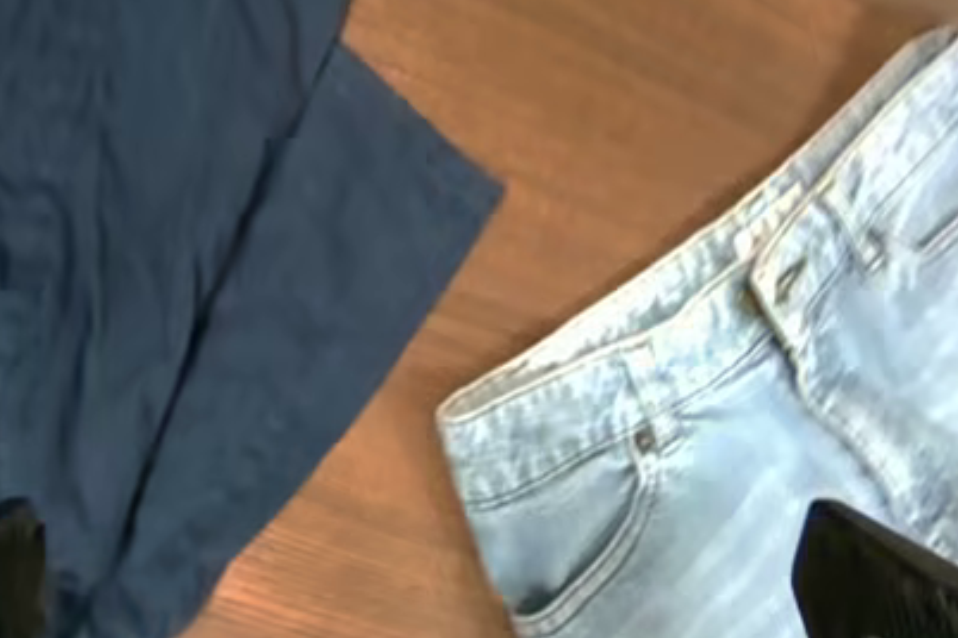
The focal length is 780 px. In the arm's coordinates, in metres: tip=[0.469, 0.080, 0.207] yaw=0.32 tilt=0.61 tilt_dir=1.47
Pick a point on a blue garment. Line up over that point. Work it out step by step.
Blue garment: at (75, 224)
Spot straight below the gripper: (272, 401)
Error right in the picture ≈ -0.072 m
Error up in the picture ≈ 0.063 m
Picture right, in the arm's axes = (cos(yaw), sin(yaw)) = (cos(0.32), sin(0.32)) = (0.949, 0.315)
Picture up, in the arm's axes = (-sin(yaw), cos(yaw)) = (-0.315, 0.949)
Move = error right × picture right + error up × picture up = -0.072 × (0.949, 0.315) + 0.063 × (-0.315, 0.949) = (-0.088, 0.037) m
Goal = tip + move = (0.469, 0.080) + (-0.088, 0.037) = (0.381, 0.117) m
Distance to move = √((-0.088)² + 0.037²) = 0.095 m
Already lined up (within 0.02 m)? 0.095 ≥ 0.02, so no
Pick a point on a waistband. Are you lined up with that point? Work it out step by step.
Waistband: at (651, 346)
Spot straight below the gripper: (272, 401)
Error right in the picture ≈ 0.172 m
Error up in the picture ≈ 0.023 m
Picture right, in the arm's axes = (cos(yaw), sin(yaw)) = (cos(0.32), sin(0.32)) = (0.949, 0.315)
Picture up, in the arm's axes = (-sin(yaw), cos(yaw)) = (-0.315, 0.949)
Move = error right × picture right + error up × picture up = 0.172 × (0.949, 0.315) + 0.023 × (-0.315, 0.949) = (0.156, 0.076) m
Goal = tip + move = (0.469, 0.080) + (0.156, 0.076) = (0.625, 0.156) m
Distance to move = √(0.156² + 0.076²) = 0.174 m
Lined up (within 0.02 m)? 0.174 ≥ 0.02, so no
